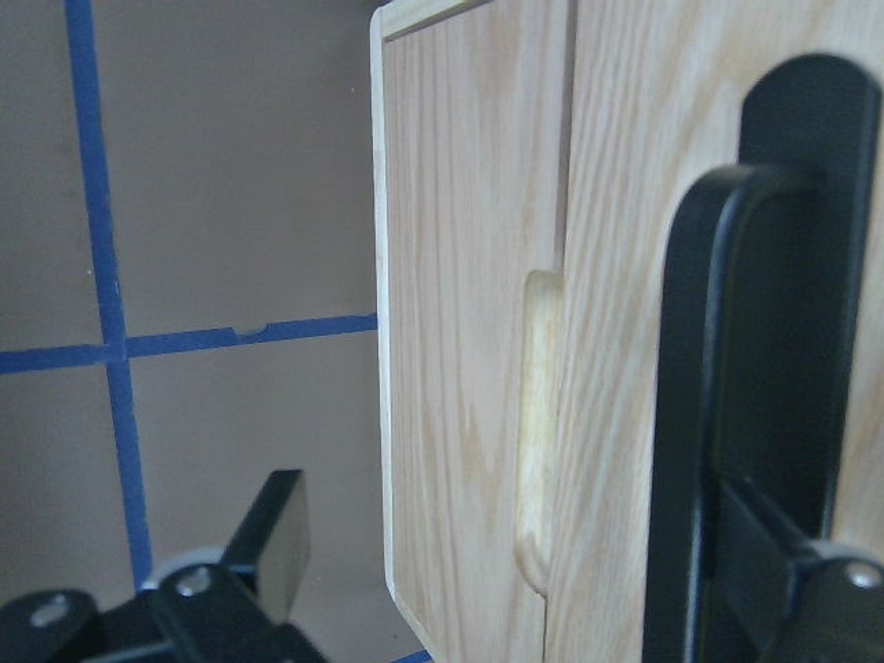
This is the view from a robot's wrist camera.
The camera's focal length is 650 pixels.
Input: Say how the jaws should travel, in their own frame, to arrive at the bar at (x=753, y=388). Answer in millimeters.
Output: 55 millimeters to the right, 28 millimeters up and 9 millimeters back
